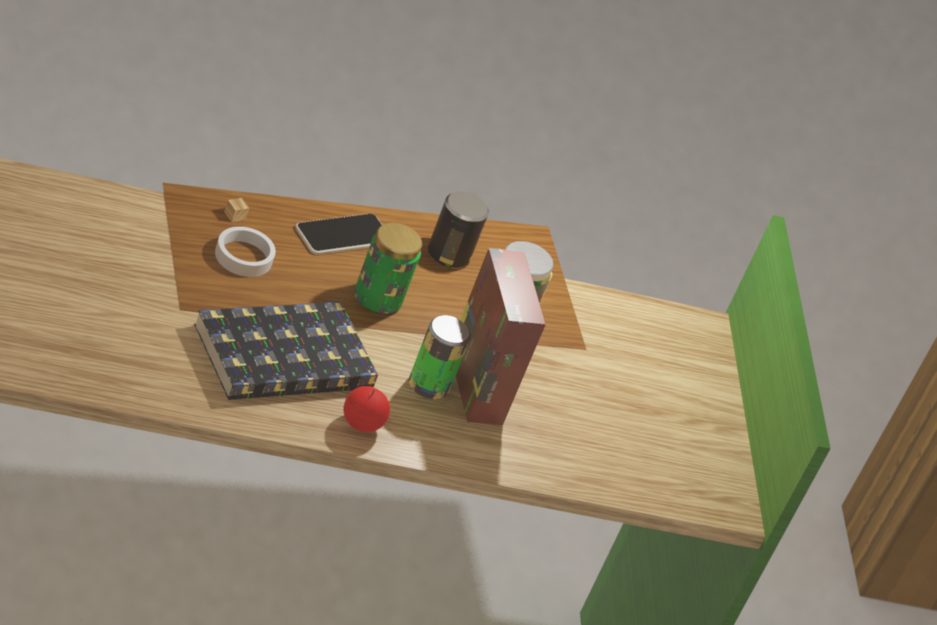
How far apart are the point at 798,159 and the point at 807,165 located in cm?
2.7

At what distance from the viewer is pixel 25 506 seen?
4441 mm

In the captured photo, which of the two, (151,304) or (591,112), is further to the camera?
(591,112)

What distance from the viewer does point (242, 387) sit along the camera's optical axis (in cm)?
362.7

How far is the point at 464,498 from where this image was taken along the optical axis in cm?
479.4

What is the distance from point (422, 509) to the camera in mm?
4736

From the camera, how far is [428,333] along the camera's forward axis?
370.9 cm

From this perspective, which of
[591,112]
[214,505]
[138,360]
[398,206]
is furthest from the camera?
[591,112]

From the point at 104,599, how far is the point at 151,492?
0.956ft

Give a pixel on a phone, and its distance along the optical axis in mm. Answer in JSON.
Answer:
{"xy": [339, 233], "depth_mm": 3990}

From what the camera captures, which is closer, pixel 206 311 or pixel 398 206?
pixel 206 311

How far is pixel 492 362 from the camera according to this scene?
3.68 metres

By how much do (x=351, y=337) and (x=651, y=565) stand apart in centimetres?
81.8

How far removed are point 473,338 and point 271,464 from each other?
3.447 feet

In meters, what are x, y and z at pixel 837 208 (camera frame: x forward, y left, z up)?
(5.928, -0.889, 0.250)

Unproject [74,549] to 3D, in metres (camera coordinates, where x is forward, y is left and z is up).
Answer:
(4.398, 0.706, -0.424)

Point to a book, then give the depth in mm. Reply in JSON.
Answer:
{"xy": [285, 350], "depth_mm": 3709}

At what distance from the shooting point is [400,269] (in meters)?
3.82

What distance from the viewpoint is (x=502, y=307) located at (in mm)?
3653
